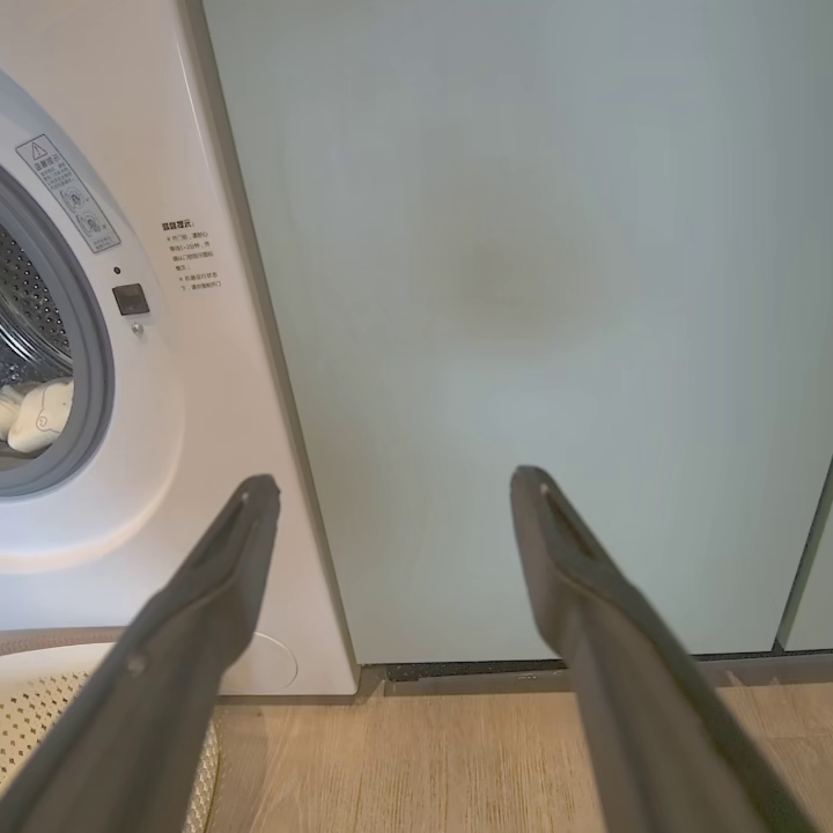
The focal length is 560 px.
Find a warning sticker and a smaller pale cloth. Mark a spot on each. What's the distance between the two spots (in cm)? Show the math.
Warning sticker: pixel (36, 152), depth ≈ 36.7 cm
Smaller pale cloth: pixel (36, 429), depth ≈ 56.0 cm
Difference across the image ≈ 22.5 cm
Depth difference = 56.0 − 36.7 = 19.3 cm
Total distance = √(difference across the image² + depth difference²) = √(22.5² + 19.3²) = 29.6 cm
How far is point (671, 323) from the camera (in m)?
0.39
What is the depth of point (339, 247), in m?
0.37
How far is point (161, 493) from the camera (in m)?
0.50
